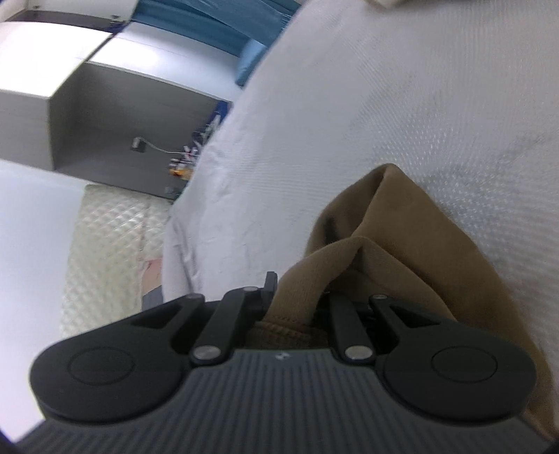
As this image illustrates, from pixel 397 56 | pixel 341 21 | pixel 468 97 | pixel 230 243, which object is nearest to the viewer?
pixel 468 97

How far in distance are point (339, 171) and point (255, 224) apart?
233 mm

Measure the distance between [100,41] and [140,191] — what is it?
105.9 centimetres

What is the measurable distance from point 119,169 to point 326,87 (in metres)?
1.360

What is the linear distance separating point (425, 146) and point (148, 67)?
1566mm

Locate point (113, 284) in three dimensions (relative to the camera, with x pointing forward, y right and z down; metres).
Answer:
(0.932, -0.744, 0.277)

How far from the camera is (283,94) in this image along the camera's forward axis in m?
0.469

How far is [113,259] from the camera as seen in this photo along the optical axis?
0.985 meters

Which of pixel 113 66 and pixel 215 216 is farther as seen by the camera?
pixel 113 66

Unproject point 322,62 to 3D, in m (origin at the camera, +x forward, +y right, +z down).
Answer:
(0.361, 0.060, -0.253)

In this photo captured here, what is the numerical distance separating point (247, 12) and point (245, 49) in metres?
0.558

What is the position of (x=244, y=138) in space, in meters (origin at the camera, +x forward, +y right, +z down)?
(0.616, -0.101, -0.201)

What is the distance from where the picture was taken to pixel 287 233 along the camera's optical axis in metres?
0.382

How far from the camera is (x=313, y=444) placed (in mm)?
32

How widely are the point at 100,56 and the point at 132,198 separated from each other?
2.908 feet

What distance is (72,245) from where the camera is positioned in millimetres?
891

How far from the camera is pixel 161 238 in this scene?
1181mm

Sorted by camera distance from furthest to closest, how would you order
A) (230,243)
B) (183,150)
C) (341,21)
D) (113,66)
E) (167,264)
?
(183,150) → (113,66) → (167,264) → (230,243) → (341,21)

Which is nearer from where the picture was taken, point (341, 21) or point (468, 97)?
point (468, 97)

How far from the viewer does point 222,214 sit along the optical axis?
654mm

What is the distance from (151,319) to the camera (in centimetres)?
7.2

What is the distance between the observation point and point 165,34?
147.8cm
